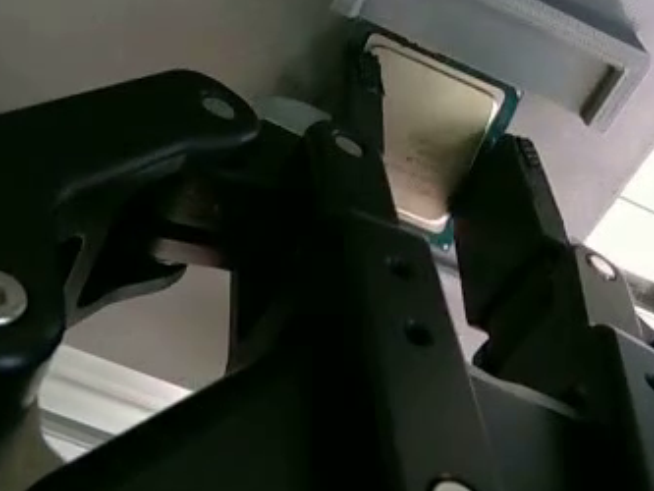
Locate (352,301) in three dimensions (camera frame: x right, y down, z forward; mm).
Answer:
(3, 6, 84)

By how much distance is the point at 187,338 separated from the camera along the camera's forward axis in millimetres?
202

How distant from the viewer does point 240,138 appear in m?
0.109

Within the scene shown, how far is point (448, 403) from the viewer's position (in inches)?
2.98

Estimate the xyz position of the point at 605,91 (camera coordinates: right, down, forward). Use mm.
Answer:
(52, -29, 140)

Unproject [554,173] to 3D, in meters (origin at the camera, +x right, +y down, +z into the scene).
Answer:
(0.049, -0.015, 0.164)

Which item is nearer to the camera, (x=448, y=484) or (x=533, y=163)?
(x=448, y=484)

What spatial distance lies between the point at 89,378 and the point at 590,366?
0.161 m

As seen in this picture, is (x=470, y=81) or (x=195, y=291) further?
(x=195, y=291)

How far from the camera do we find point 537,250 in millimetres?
123

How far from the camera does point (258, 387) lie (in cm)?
7.9

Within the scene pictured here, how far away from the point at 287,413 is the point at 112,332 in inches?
5.35

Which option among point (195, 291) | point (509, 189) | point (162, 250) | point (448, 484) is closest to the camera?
point (448, 484)

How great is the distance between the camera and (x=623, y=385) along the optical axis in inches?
3.54

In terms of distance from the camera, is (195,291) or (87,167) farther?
(195,291)

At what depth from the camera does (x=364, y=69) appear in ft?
0.456

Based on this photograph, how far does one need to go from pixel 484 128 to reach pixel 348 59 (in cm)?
3.0

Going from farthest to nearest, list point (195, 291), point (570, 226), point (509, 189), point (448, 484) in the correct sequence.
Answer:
point (195, 291) > point (570, 226) > point (509, 189) > point (448, 484)

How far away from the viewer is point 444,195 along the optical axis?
15.7cm

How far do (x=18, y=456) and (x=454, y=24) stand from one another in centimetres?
10.2

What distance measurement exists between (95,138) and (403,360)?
0.046m

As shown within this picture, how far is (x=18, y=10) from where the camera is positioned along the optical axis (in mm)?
155
